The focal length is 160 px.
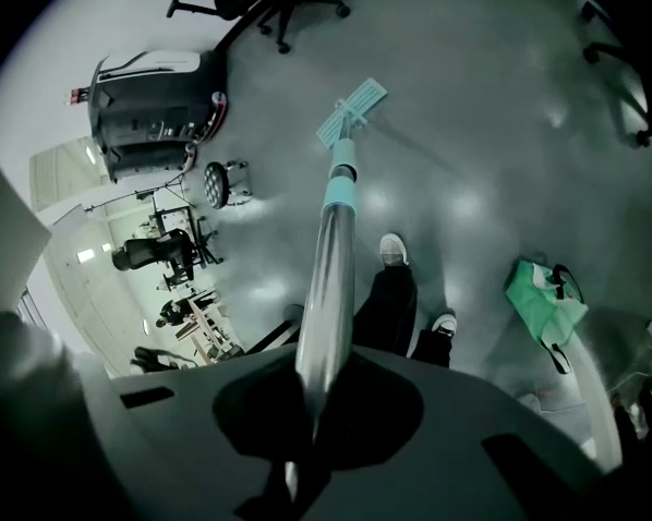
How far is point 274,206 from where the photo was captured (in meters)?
1.03

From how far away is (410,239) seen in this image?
66.4 cm

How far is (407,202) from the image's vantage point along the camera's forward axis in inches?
24.25

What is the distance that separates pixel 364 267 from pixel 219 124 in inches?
66.39

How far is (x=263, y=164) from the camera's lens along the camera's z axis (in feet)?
3.12

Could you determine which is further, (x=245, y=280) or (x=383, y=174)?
(x=245, y=280)

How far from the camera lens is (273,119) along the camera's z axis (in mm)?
779

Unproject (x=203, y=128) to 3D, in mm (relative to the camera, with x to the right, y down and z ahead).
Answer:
(-1060, -1144, 984)

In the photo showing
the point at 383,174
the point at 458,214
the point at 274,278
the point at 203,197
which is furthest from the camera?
the point at 203,197

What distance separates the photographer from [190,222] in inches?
86.65

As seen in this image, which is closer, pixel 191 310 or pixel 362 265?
pixel 362 265

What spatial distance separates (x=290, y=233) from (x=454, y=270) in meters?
0.92

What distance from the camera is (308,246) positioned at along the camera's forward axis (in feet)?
3.29

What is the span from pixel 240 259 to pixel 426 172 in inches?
66.94

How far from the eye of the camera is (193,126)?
90.8 cm

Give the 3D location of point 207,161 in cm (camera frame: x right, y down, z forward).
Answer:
(-122.8, -102.3, 133.4)

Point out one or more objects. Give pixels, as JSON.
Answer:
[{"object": "handle", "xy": [330, 273]}]

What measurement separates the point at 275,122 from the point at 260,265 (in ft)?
3.62
